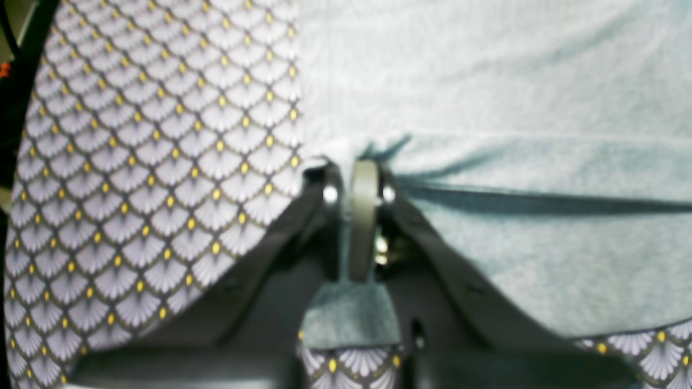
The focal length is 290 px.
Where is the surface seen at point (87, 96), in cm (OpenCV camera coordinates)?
(-23.2, -8.8, 25.4)

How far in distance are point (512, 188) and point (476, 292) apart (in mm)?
133

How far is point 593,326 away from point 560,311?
0.060 ft

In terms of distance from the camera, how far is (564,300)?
169mm

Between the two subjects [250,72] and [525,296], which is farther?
[250,72]

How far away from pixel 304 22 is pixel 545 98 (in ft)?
0.639

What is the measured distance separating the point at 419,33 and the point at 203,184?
0.202 meters

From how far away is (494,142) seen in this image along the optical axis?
175 mm

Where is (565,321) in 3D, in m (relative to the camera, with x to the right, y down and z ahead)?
(0.122, 0.071, 0.166)

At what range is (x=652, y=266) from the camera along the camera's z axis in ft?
0.541

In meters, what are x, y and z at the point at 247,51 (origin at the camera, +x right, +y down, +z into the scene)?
(-0.087, -0.123, 0.245)

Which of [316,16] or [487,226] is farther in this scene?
[316,16]

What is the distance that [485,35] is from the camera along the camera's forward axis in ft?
0.722

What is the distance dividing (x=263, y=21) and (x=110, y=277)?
0.234 metres

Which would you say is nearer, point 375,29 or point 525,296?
point 525,296

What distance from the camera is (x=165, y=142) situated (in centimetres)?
23.2

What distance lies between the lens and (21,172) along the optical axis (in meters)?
0.242

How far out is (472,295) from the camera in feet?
0.203

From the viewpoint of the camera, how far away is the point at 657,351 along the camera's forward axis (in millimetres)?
160

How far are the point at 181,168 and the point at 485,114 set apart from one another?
0.226 m

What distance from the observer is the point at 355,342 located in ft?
0.580
